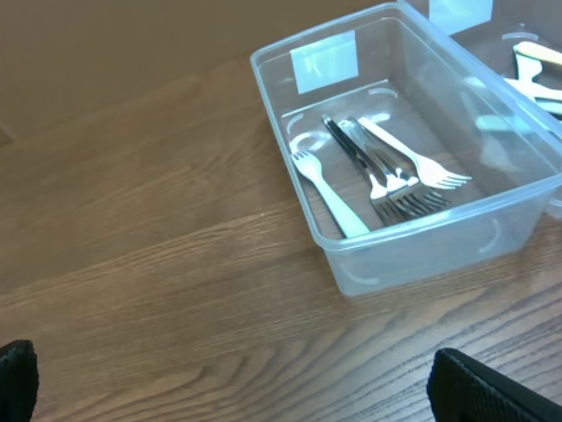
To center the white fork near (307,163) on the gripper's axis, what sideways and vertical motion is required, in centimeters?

right 8.1 / down 7.5

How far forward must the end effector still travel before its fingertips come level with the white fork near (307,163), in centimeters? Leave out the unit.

37.4

